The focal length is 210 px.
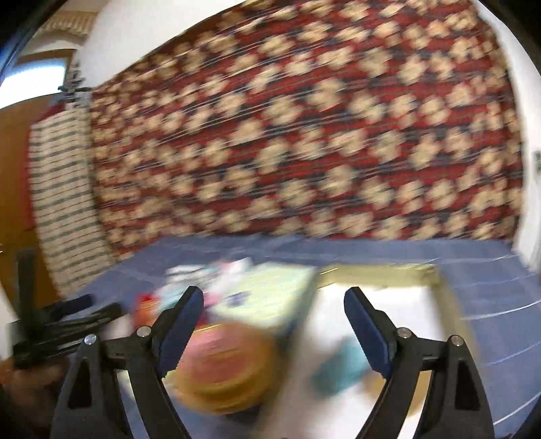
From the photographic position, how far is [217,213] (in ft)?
1.98

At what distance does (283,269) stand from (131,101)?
2.741 feet

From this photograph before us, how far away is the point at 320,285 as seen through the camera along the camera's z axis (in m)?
0.33

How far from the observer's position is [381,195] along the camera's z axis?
1.480 ft

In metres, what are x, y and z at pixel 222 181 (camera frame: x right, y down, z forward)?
(-0.138, -0.141, 0.548)

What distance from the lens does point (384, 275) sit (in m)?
0.29

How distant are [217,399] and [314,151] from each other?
1.586 feet

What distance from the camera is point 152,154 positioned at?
0.59 m

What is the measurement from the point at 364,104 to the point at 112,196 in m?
1.06

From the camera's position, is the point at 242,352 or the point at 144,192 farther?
the point at 144,192

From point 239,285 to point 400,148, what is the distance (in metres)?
0.45

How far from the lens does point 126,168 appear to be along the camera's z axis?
65.9 centimetres

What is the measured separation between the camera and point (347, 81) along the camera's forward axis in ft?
1.15

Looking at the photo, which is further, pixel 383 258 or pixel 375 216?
pixel 375 216

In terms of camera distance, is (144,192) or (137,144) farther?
(144,192)

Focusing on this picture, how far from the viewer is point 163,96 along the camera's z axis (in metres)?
0.51

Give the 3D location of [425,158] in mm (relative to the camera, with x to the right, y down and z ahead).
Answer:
(367, -178, 376)
